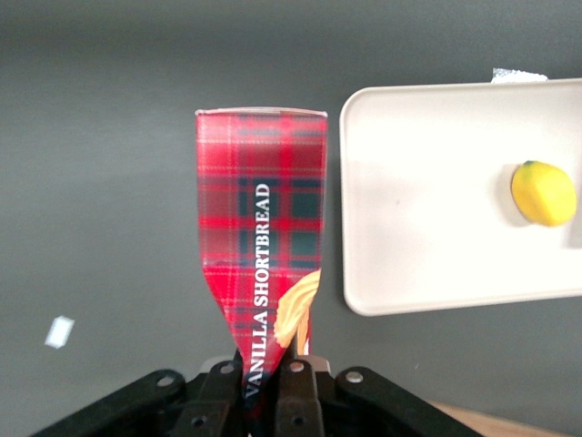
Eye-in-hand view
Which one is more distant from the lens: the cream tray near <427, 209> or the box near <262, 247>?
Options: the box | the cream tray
the cream tray
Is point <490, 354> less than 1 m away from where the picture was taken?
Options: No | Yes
Yes
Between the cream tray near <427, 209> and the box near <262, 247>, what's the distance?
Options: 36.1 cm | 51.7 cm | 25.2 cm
36.1 cm
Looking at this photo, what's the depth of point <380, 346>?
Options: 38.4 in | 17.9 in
17.9 in
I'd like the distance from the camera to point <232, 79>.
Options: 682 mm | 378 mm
378 mm
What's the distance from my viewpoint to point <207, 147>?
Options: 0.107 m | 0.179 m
0.107 m
